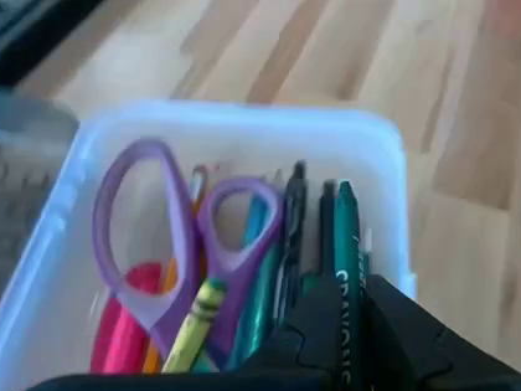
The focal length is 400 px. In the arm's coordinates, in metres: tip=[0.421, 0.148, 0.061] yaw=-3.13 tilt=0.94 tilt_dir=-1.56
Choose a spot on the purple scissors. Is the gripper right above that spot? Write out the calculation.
Purple scissors: pixel (189, 236)
Where the gripper would land: (358, 297)
Offset right in the image ≈ -0.064 m
Offset up in the image ≈ 0.042 m
Image right, in the arm's axes = (cos(yaw), sin(yaw)) = (cos(-3.13), sin(-3.13)) = (-1.000, -0.012)
Image up, in the arm's axes = (-sin(yaw), cos(yaw)) = (0.012, -1.000)
Move = offset right · image right + offset up · image up = -0.064 · (-1.000, -0.012) + 0.042 · (0.012, -1.000) = (0.065, -0.041) m
Target = tip + move = (0.421, 0.148) + (0.065, -0.041) = (0.486, 0.107) m
Distance to move = √(0.065² + (-0.041)²) = 0.077 m
Lined up (within 0.02 m)? 0.077 ≥ 0.02, so no
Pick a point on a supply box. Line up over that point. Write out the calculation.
Supply box: pixel (383, 137)
Where the gripper would land: (358, 297)
Offset right in the image ≈ 0.023 m
Offset up in the image ≈ 0.116 m
Image right, in the arm's axes = (cos(yaw), sin(yaw)) = (cos(-3.13), sin(-3.13)) = (-1.000, -0.012)
Image up, in the arm's axes = (-sin(yaw), cos(yaw)) = (0.012, -1.000)
Move = offset right · image right + offset up · image up = 0.023 · (-1.000, -0.012) + 0.116 · (0.012, -1.000) = (-0.022, -0.116) m
Target = tip + move = (0.421, 0.148) + (-0.022, -0.116) = (0.399, 0.032) m
Distance to move = √((-0.022)² + (-0.116)²) = 0.118 m
Lined up before moving (within 0.02 m)? 0.118 ≥ 0.02, so no
